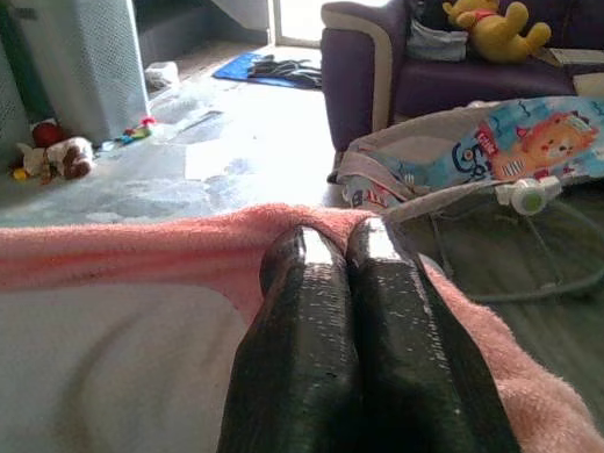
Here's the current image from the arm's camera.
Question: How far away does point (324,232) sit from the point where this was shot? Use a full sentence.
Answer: From where the picture was taken, point (324,232) is about 9.4 cm away.

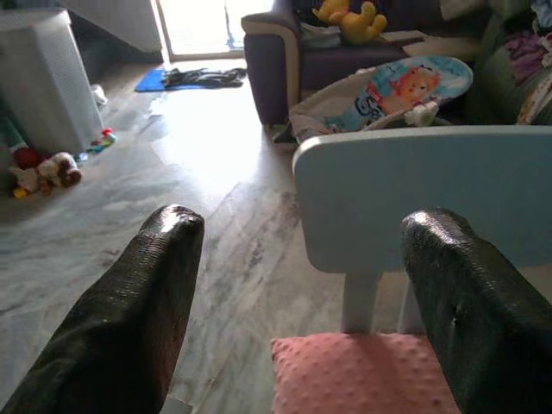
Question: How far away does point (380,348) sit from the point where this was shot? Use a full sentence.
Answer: From where the picture was taken, point (380,348) is about 49.6 cm away.

